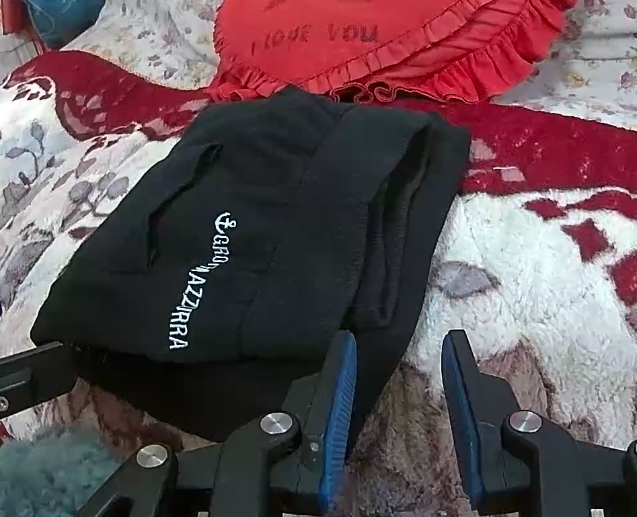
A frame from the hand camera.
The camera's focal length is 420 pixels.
Distance from camera: which is greater, the point at (x=303, y=485) or the point at (x=537, y=271)? The point at (x=537, y=271).
Estimate depth: the point at (x=91, y=308). Approximately 173 mm.
Does the point at (x=285, y=449) lie beyond 170 mm of the camera? Yes or no? No.
What's the z-distance of the point at (x=612, y=425) from the camera? Approximately 112 mm.
Can you measure the point at (x=285, y=449) to the point at (x=612, y=425)? Approximately 117 mm.
In this picture, how far from the camera is the point at (x=422, y=263)? Approximately 164 mm.
